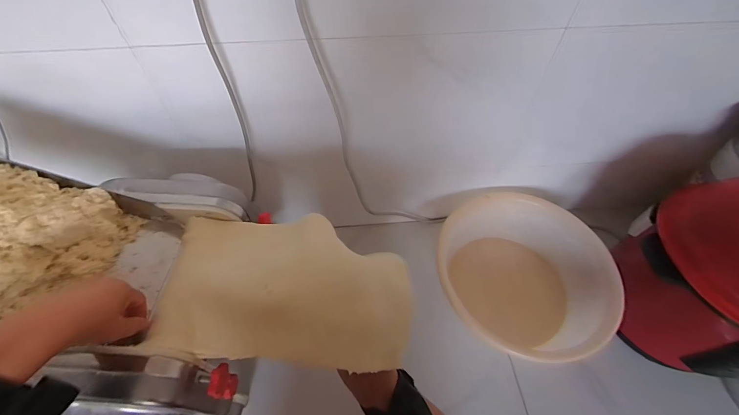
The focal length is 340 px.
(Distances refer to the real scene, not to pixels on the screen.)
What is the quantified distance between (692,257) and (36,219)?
87.4 cm

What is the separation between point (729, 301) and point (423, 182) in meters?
0.517

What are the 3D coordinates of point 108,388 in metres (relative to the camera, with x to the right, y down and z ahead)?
(-0.261, 0.181, 0.341)

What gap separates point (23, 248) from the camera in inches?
14.94

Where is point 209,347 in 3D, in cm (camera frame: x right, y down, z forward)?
(-18.0, 15.8, 38.4)

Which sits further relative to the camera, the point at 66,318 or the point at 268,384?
the point at 268,384

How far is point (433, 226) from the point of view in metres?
0.785

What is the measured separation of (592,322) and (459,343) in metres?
0.251

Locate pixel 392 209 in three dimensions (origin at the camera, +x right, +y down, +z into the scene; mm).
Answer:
(54, 5, 793)

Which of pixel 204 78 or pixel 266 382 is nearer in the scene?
pixel 204 78

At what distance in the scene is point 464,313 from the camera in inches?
24.14

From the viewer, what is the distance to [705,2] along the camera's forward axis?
0.741m

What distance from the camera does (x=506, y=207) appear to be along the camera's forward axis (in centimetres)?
77.4

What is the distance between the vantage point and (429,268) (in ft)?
2.540

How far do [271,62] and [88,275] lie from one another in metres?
0.390

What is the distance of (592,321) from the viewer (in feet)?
2.119

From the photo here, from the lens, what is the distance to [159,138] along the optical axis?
57.0cm

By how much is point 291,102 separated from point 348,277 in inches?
14.54

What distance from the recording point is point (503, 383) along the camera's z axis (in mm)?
658

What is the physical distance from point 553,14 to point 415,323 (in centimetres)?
62.3

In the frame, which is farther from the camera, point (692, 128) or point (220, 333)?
point (692, 128)

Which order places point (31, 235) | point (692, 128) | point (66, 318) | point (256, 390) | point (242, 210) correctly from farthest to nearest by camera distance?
point (692, 128)
point (256, 390)
point (242, 210)
point (31, 235)
point (66, 318)

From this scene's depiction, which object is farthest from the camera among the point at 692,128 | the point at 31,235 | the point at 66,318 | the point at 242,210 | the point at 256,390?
the point at 692,128
